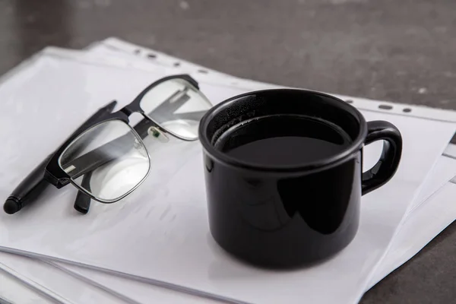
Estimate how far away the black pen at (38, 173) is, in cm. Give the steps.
Edges: (5, 212), (116, 101)
Real size across the view ≈ 9.0 cm
Size in the image = √((116 − 5)² + (212 − 101)²) = 157 px
Focal length ≈ 1360 px
Depth = focal length × real size / size in the image = 1360 × 9.0 / 157 = 78.0 cm
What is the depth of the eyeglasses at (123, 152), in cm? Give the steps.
Edges: (56, 187), (198, 84)
Real size across the view ≈ 10.4 cm
Size in the image = √((198 − 56)² + (187 − 84)²) = 175 px
Depth = focal length × real size / size in the image = 1360 × 10.4 / 175 = 80.8 cm
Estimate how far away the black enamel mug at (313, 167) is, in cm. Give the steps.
Edges: (202, 155), (401, 155)
Real size across the view ≈ 10.4 cm
Size in the image = 401 − 202 = 199 px
Depth = focal length × real size / size in the image = 1360 × 10.4 / 199 = 71.1 cm
